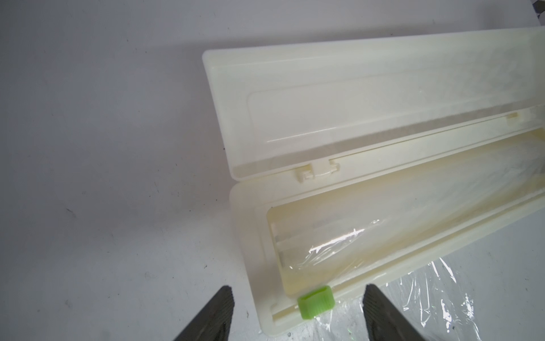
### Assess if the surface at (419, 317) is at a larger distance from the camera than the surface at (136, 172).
Yes.

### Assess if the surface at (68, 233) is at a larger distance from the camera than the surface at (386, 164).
Yes.

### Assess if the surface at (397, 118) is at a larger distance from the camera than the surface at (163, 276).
No.

